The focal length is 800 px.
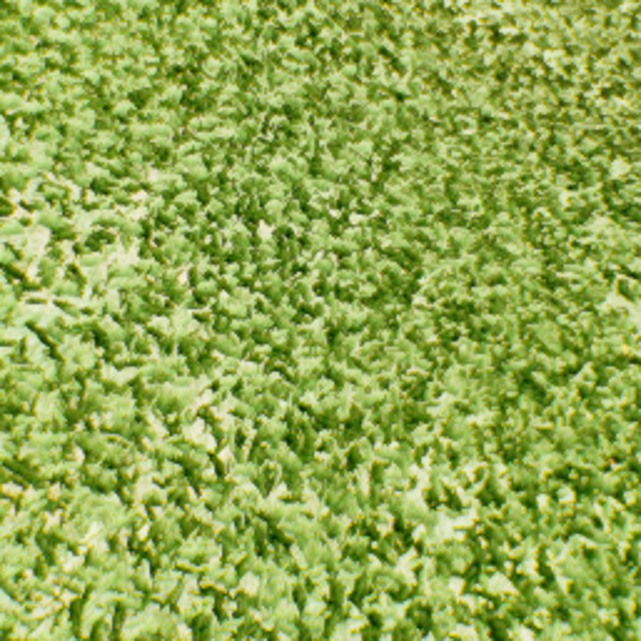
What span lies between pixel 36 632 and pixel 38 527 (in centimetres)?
33

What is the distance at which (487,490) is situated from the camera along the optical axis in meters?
3.82

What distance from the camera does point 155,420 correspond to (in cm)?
315

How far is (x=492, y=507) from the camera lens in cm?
377

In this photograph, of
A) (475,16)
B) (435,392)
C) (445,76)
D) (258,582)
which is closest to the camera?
(258,582)

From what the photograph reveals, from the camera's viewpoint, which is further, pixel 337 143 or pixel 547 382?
pixel 337 143

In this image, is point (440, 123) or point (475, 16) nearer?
point (440, 123)

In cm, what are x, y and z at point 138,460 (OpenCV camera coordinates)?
(-66, 48, 293)

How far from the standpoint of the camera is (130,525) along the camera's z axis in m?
2.83

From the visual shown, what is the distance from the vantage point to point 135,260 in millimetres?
3579

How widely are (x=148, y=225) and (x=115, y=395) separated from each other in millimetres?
947

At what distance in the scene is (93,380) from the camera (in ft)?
10.2

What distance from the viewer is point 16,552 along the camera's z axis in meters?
2.54

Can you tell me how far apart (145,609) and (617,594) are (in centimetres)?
221

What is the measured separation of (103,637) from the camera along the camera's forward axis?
2.60m

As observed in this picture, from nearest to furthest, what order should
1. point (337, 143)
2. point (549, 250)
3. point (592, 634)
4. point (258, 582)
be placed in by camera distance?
point (258, 582)
point (592, 634)
point (337, 143)
point (549, 250)

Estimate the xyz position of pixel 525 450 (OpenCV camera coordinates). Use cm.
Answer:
(98, 60, 408)

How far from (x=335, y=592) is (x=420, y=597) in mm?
361

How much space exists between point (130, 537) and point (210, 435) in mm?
569

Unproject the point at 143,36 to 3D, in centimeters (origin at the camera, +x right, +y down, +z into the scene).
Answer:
(-107, -172, 456)

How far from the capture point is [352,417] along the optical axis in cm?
361

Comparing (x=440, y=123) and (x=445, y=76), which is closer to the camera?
(x=440, y=123)

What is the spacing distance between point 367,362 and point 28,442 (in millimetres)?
1659
